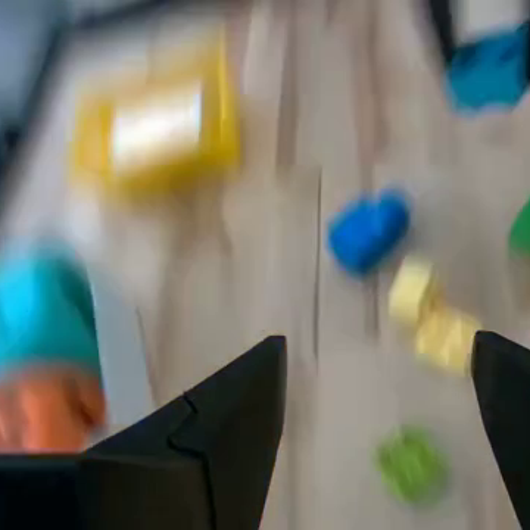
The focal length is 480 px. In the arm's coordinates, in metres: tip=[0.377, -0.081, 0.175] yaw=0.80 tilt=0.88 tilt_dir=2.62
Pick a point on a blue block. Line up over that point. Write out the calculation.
Blue block: pixel (368, 227)
Where the gripper would land: (451, 455)
Offset right in the image ≈ -0.036 m
Offset up in the image ≈ 0.139 m
Image right, in the arm's axes = (cos(yaw), sin(yaw)) = (cos(0.80), sin(0.80)) = (0.697, 0.717)
Image up, in the arm's axes = (-sin(yaw), cos(yaw)) = (-0.717, 0.697)
Move = offset right × image right + offset up × image up = -0.036 × (0.697, 0.717) + 0.139 × (-0.717, 0.697) = (-0.125, 0.071) m
Goal = tip + move = (0.377, -0.081) + (-0.125, 0.071) = (0.252, -0.010) m
Distance to move = √((-0.125)² + 0.071²) = 0.144 m
Lined up before the move (within 0.02 m)? 0.144 ≥ 0.02, so no
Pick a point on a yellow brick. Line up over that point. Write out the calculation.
Yellow brick: pixel (414, 292)
Where the gripper would land: (451, 455)
Offset right in the image ≈ -0.010 m
Offset up in the image ≈ 0.088 m
Image right, in the arm's axes = (cos(yaw), sin(yaw)) = (cos(0.80), sin(0.80)) = (0.697, 0.717)
Image up, in the arm's axes = (-sin(yaw), cos(yaw)) = (-0.717, 0.697)
Move = offset right × image right + offset up × image up = -0.010 × (0.697, 0.717) + 0.088 × (-0.717, 0.697) = (-0.070, 0.054) m
Goal = tip + move = (0.377, -0.081) + (-0.070, 0.054) = (0.307, -0.027) m
Distance to move = √((-0.070)² + 0.054²) = 0.088 m
Lined up before the move (within 0.02 m)? 0.088 ≥ 0.02, so no
